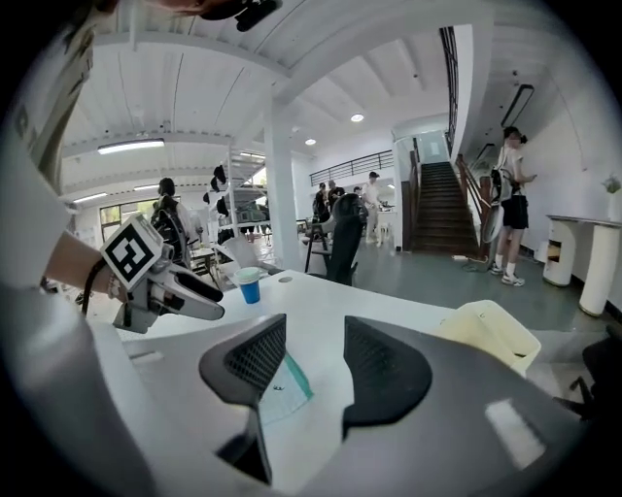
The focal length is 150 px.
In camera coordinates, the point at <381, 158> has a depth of 483.0 cm.
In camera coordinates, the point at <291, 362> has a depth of 19.9 cm.
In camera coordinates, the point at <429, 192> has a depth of 326.2 cm.
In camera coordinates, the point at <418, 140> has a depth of 405.0 cm.
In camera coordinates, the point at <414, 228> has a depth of 259.4 cm.
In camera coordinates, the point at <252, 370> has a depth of 6.7 cm.
